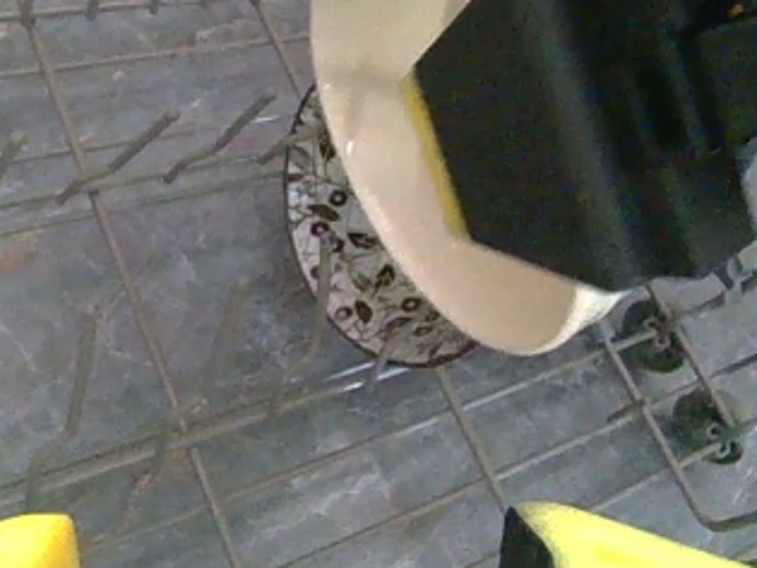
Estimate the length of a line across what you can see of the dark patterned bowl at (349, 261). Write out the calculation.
True size ≈ 10.2 cm
Opposite edges: (286, 152), (423, 367)
Apparent size = sqrt((423 - 286)^2 + (367 - 152)^2) = 255 px
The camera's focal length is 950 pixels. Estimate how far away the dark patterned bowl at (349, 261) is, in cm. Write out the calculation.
Distance = focal length * true size / apparent size = 950 * 10.2 / 255 = 38.0 cm
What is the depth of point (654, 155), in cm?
15.5
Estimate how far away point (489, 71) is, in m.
0.170
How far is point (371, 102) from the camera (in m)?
0.289
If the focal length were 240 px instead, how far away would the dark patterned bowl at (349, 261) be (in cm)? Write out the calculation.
Distance = focal length * true size / apparent size = 240 * 10.2 / 255 = 9.6 cm
